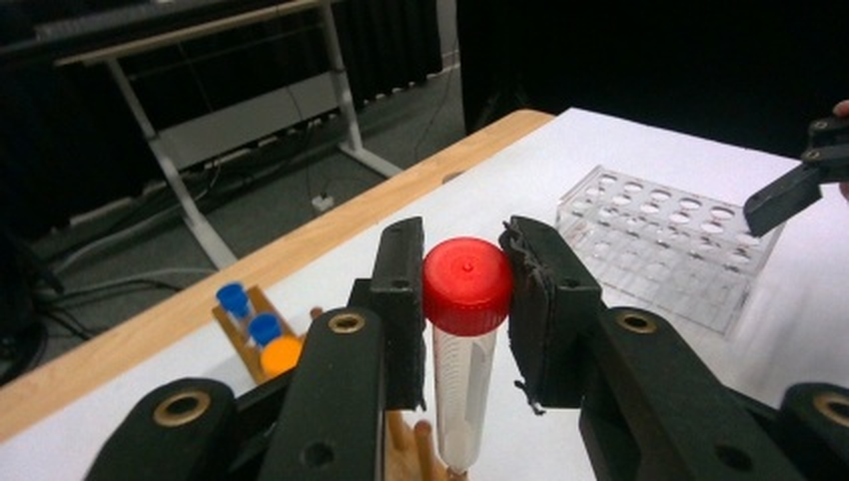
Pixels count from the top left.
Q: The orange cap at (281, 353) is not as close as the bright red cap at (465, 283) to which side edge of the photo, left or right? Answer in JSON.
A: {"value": "right"}
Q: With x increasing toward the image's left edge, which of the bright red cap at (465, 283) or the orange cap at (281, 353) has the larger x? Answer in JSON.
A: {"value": "the orange cap"}
